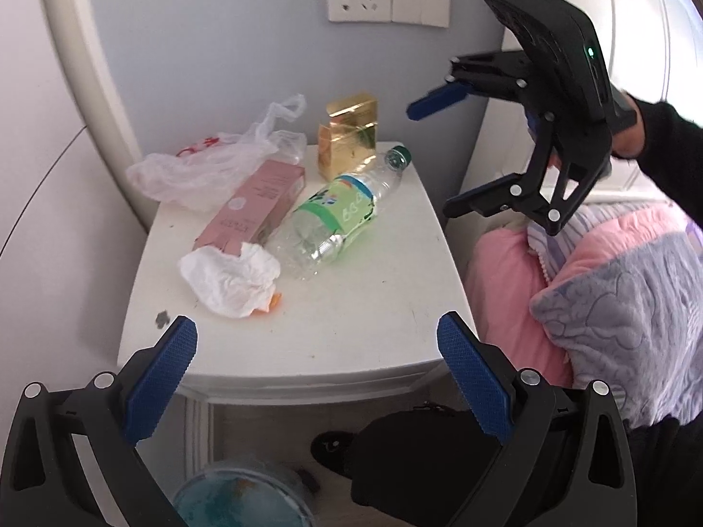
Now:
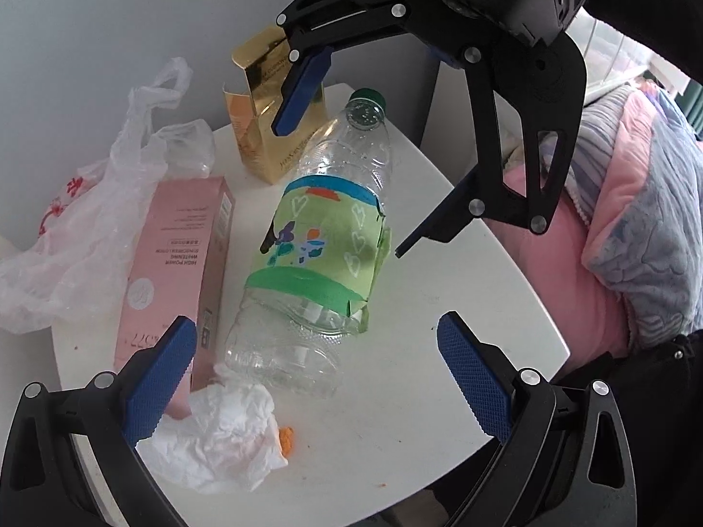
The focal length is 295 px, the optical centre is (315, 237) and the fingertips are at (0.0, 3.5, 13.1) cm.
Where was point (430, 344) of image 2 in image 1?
[379, 289]
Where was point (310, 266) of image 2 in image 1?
[326, 206]
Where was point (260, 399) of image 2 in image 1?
[274, 264]
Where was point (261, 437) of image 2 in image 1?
[263, 288]
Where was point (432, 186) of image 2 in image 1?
[421, 212]
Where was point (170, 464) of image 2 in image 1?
[205, 284]
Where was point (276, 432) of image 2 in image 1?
[272, 292]
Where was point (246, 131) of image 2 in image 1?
[326, 149]
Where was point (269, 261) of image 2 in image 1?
[313, 202]
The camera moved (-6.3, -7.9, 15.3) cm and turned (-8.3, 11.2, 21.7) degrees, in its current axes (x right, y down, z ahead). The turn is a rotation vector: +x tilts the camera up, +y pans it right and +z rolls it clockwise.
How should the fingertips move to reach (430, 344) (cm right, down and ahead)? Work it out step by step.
In image 1: (379, 289)
Lens distortion: too large to triangulate
Depth ≈ 17.8 cm
Right of the camera ≈ 7.7 cm
Down from the camera ≈ 7.1 cm
Offset = (right, down, depth) − fingertips = (7.7, 7.1, 17.8) − (0.0, 3.5, 13.1) = (7.7, 3.6, 4.7) cm
Between the fingers? no
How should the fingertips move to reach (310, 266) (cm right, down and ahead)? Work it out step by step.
In image 1: (326, 206)
Lens distortion: small
With the camera's turn undone = (326, 206) rotated by (8.3, -11.2, -21.7) degrees = (248, 171)
Disparity in y = 171 − 266 = -95 px
Pixels from centre = 171 − 237 = -66 px
Depth = (focal length × move down − pixels from centre × move ahead) ÷ disparity = (295 × (-7.9) − (-66) × 15.3) ÷ (-95) = (-2330.5 − (-1009.8)) ÷ (-95) = -1320.7 ÷ (-95) = 13.9 cm
Right of the camera = (x − centre x) × depth ÷ focal length = (310 − 315) × 13.9 ÷ 295 = -0.2 cm
Down from the camera = (y − centre y) × depth ÷ focal length = (266 − 237) × 13.9 ÷ 295 = 1.4 cm
Offset = (right, down, depth) − fingertips = (-0.2, 1.4, 13.9) − (0.0, 3.5, 13.1) = (-0.2, -2.1, 0.8) cm
Between the fingers? no
